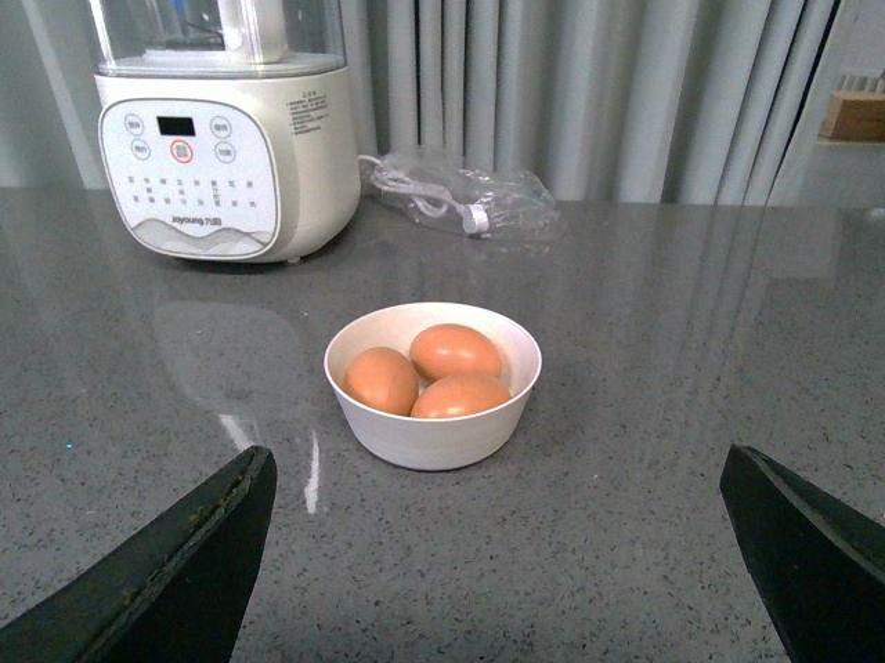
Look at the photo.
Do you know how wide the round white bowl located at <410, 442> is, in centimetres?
10.8
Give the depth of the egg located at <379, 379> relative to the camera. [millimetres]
292
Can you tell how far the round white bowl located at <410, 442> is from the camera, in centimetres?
26.9
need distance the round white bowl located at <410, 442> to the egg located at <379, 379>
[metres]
0.041
